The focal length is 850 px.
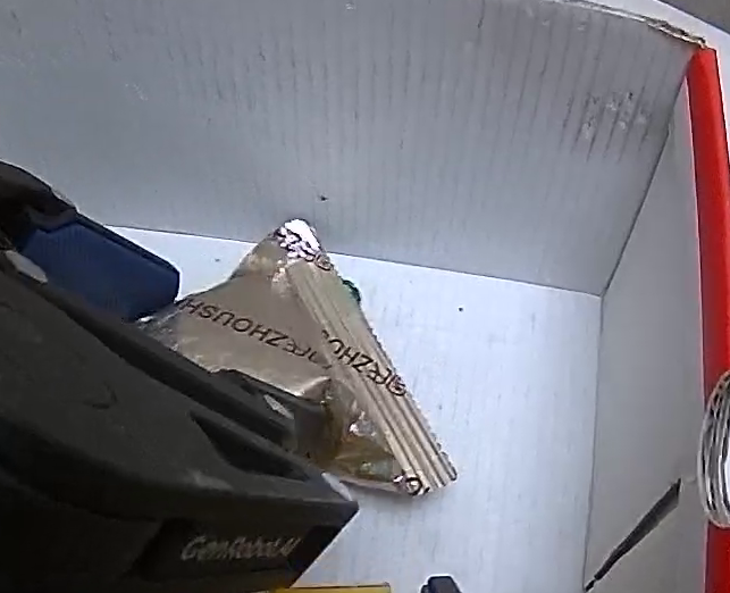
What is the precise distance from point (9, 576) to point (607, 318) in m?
0.222

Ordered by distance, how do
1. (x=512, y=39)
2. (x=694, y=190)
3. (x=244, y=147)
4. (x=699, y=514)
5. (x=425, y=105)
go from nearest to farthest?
(x=699, y=514) < (x=694, y=190) < (x=512, y=39) < (x=425, y=105) < (x=244, y=147)

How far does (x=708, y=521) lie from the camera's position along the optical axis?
0.432ft

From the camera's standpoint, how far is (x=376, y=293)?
0.277m

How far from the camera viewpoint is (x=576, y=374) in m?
0.261

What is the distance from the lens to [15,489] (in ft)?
0.226

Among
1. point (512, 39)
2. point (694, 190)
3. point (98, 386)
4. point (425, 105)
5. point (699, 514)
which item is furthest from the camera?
point (425, 105)

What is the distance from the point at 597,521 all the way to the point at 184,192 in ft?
0.535

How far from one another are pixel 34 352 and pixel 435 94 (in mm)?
162

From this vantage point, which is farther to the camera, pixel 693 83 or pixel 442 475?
pixel 442 475

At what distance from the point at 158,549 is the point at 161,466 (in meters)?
0.011

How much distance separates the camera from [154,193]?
27.4 centimetres

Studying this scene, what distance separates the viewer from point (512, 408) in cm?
25.4

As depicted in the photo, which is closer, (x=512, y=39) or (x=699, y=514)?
(x=699, y=514)

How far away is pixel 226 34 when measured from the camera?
0.219 m

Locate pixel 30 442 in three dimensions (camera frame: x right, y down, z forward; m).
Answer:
(-0.029, 0.012, 0.069)

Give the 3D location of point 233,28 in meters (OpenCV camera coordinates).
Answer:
(-0.034, -0.072, 0.217)

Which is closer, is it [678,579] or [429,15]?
[678,579]

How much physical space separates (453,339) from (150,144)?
0.371ft

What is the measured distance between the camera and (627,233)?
250mm

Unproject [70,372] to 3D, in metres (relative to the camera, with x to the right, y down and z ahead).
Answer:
(-0.032, 0.008, 0.088)

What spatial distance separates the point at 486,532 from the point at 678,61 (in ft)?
0.450

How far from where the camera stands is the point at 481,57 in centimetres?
21.1
